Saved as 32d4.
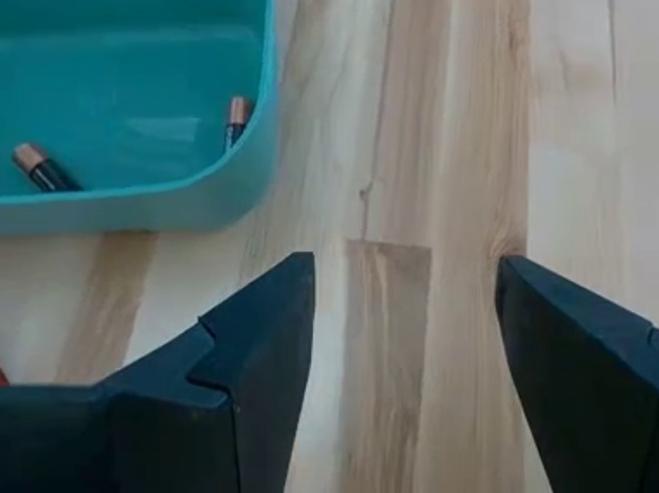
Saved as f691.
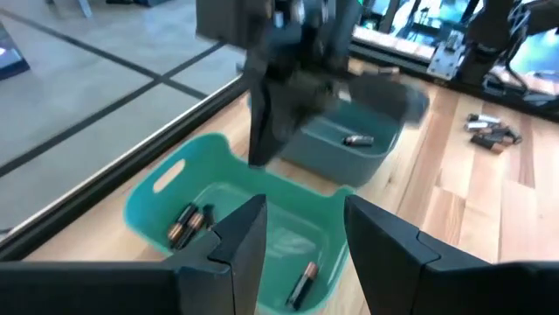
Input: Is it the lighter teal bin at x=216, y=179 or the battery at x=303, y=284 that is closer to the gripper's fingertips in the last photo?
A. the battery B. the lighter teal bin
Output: A
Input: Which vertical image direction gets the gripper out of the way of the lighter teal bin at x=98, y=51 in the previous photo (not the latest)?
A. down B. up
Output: A
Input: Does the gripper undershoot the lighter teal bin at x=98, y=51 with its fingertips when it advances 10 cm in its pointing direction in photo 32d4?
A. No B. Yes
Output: B
